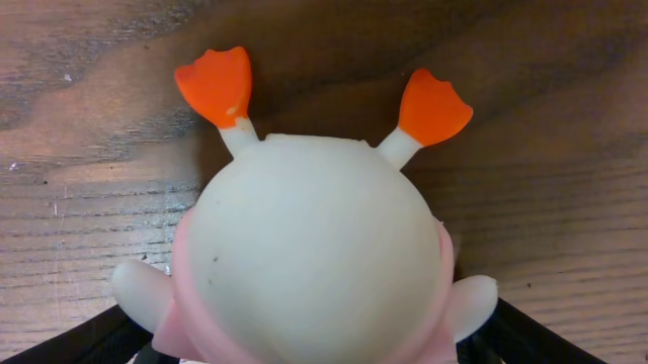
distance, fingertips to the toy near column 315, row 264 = 4.6 cm.
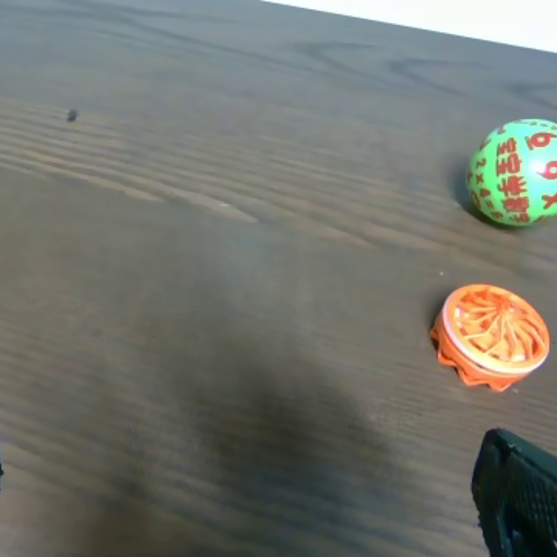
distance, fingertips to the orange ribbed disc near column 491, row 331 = 19.7 cm.
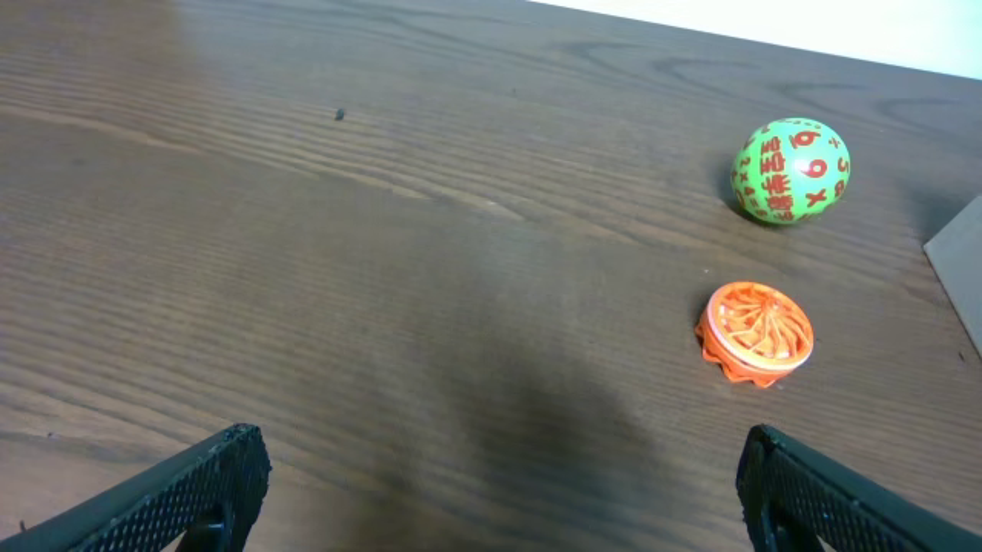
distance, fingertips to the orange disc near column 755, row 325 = 19.7 cm.
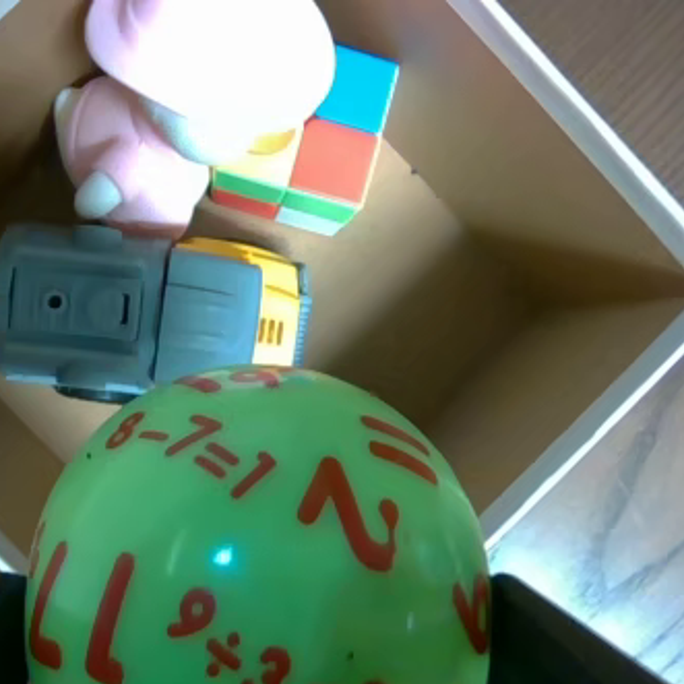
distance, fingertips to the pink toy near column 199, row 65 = 13.4 cm.
